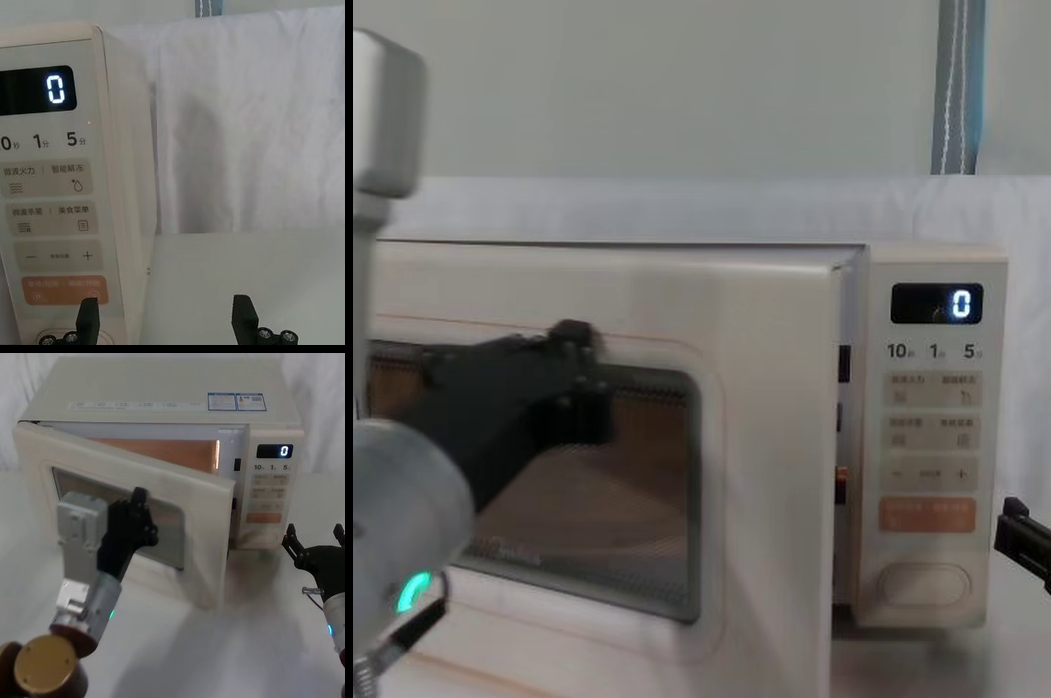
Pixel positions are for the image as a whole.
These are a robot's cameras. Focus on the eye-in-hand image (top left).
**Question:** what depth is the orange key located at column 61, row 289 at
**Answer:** About 22.8 cm

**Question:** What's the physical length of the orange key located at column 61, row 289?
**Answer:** About 5.8 cm

